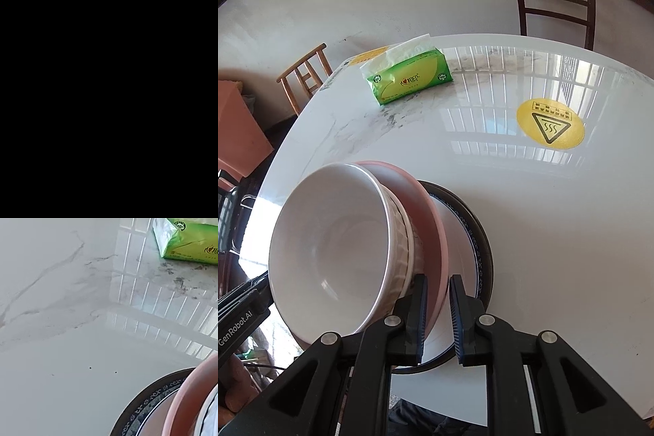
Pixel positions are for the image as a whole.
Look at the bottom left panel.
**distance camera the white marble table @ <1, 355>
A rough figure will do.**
roughly 23cm

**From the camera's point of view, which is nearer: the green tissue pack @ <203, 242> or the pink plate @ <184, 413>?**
the pink plate

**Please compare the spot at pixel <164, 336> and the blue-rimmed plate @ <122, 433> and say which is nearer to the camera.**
the blue-rimmed plate @ <122, 433>

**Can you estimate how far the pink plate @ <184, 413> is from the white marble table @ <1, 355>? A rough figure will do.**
roughly 19cm

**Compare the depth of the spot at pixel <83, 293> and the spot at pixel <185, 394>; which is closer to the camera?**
the spot at pixel <185, 394>

